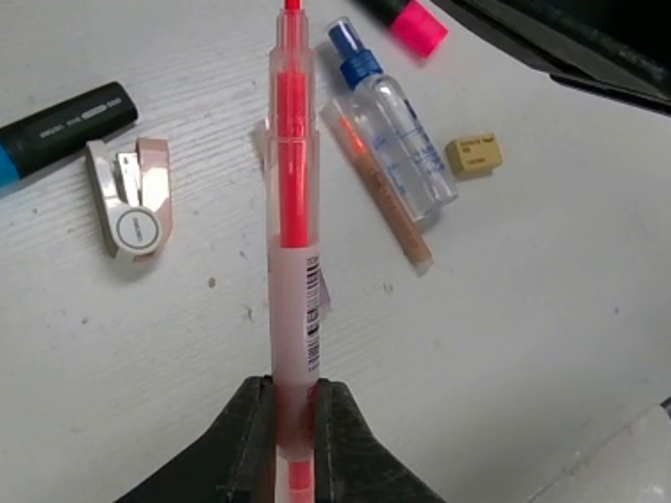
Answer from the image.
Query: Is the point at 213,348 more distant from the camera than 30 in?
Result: no
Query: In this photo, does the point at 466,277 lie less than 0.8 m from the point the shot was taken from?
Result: yes
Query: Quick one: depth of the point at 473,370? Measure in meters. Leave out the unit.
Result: 0.436
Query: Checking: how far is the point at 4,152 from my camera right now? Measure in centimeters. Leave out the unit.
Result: 34.8
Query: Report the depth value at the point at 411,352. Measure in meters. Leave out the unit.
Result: 0.422
